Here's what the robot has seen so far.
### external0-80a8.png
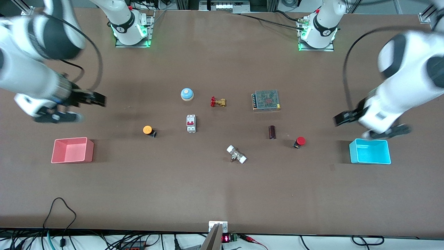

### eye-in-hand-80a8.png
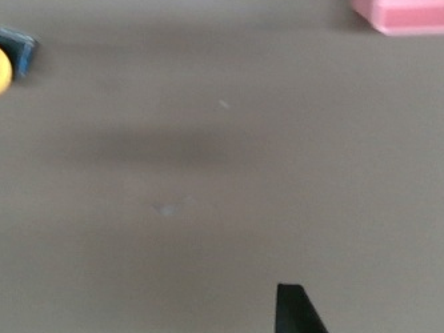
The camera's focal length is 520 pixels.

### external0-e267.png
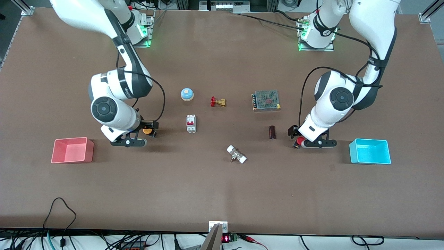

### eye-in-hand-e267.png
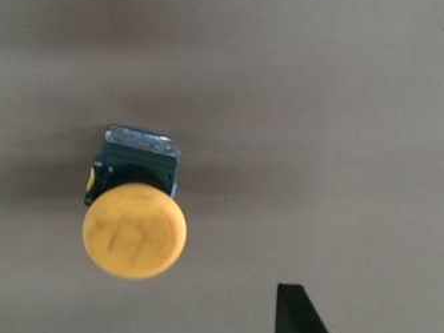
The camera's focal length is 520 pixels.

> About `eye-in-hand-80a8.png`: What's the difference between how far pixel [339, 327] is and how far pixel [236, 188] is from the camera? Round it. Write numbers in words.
three inches
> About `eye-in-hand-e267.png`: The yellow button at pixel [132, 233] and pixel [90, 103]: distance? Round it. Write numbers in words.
three inches
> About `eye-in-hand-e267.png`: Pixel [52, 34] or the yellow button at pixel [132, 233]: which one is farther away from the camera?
pixel [52, 34]
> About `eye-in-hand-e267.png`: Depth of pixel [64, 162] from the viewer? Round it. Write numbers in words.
ten inches
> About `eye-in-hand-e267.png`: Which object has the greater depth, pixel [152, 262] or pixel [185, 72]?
pixel [185, 72]
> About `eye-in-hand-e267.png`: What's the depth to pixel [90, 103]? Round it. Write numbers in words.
ten inches
